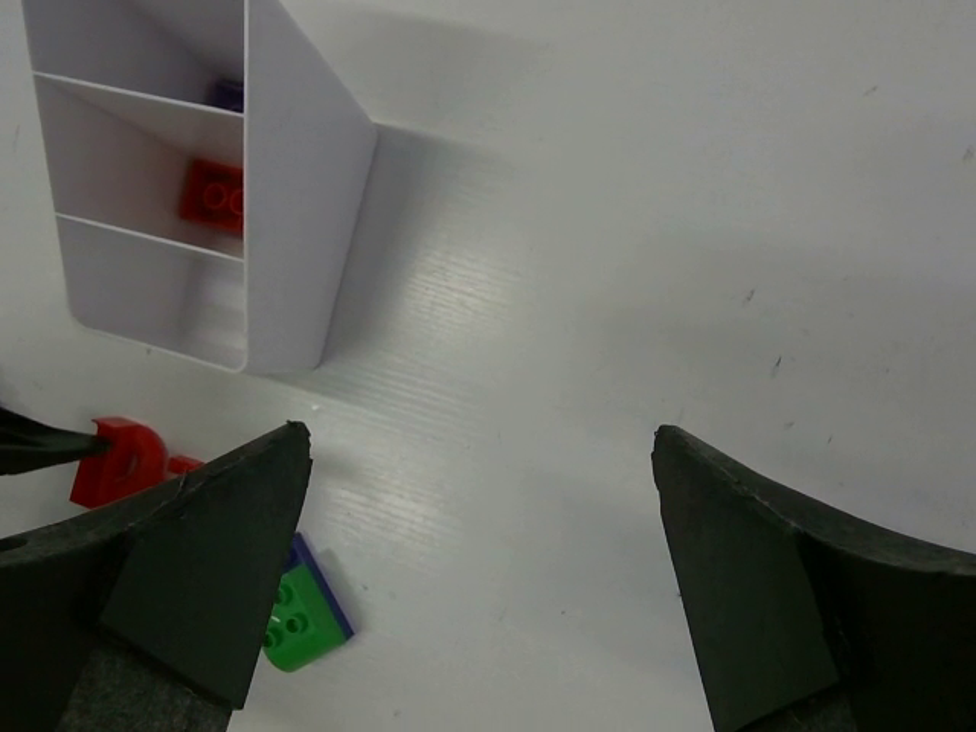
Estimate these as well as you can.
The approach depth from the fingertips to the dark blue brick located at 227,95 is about 228 millimeters.
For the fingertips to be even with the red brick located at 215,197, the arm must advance 189 millimeters.
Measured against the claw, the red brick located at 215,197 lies left.
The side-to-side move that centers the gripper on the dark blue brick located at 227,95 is 141 millimeters to the left.
